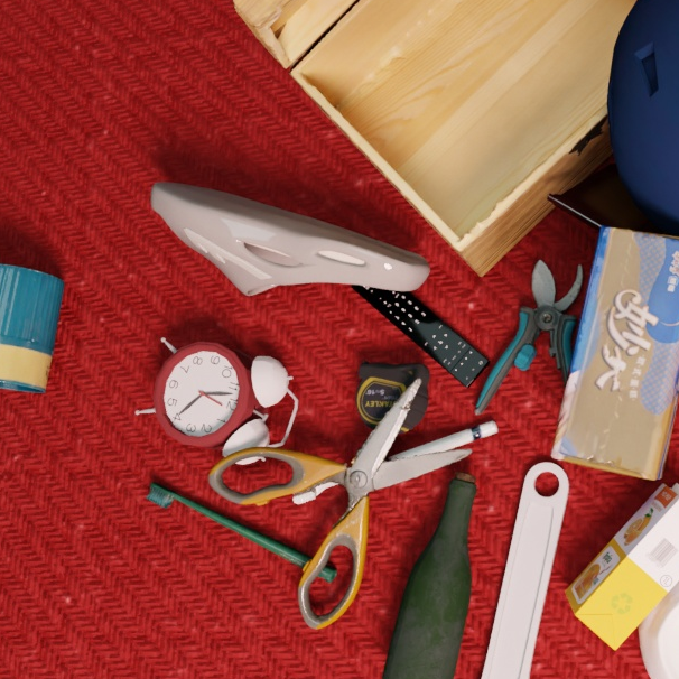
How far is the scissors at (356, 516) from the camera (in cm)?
84.5
